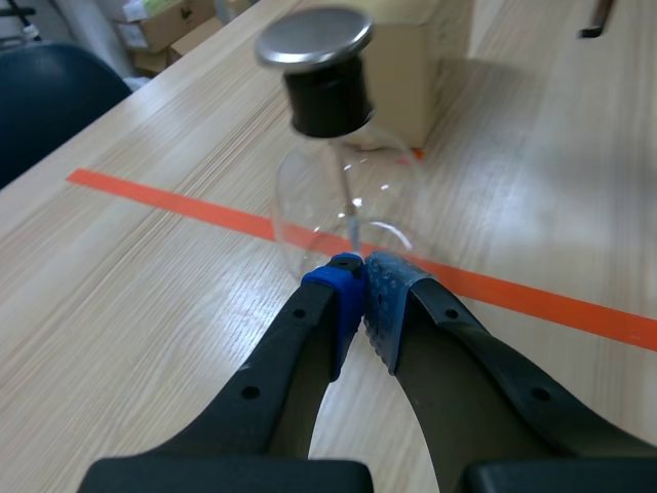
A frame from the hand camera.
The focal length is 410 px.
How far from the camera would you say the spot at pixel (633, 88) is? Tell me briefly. Maybe 353 mm.
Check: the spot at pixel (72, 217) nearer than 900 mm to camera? Yep
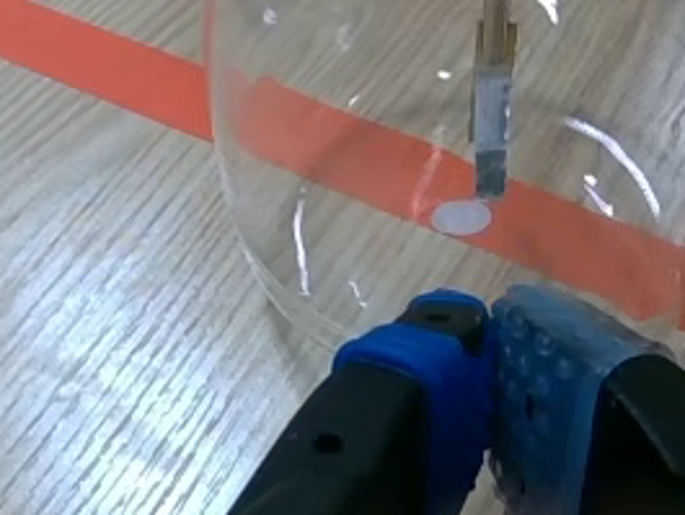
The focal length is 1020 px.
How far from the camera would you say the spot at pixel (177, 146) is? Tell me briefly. Maybe 226 mm.
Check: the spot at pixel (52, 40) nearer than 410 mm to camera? Yep
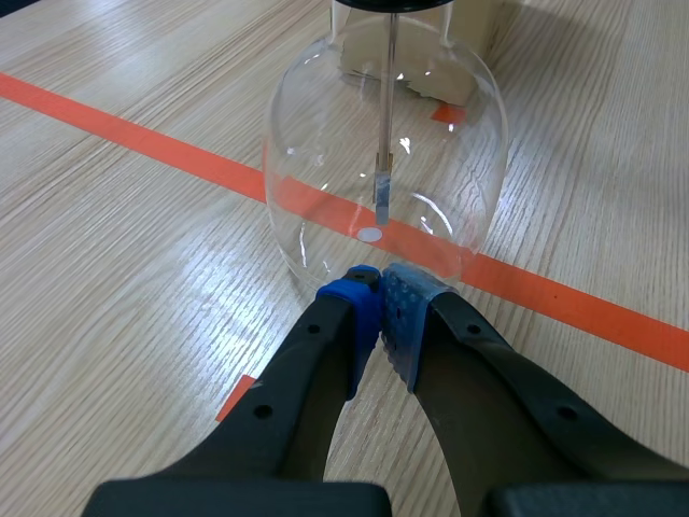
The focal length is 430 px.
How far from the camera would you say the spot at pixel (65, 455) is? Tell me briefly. Maybe 150 mm.
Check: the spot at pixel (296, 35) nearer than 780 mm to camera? Yep
